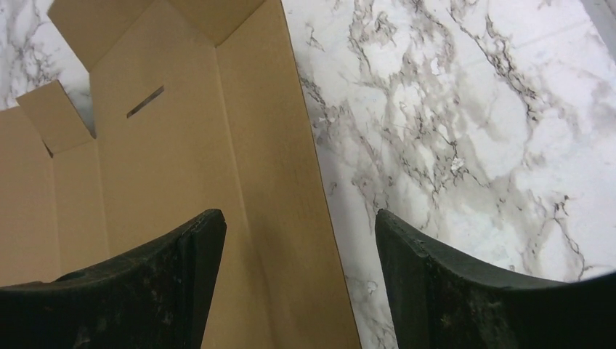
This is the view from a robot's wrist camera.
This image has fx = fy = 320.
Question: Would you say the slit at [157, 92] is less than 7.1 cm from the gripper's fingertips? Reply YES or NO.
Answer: NO

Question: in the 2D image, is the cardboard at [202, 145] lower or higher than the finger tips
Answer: higher

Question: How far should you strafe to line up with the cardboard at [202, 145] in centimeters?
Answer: 6.3 to the left

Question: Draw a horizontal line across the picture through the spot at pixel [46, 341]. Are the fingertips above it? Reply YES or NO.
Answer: YES

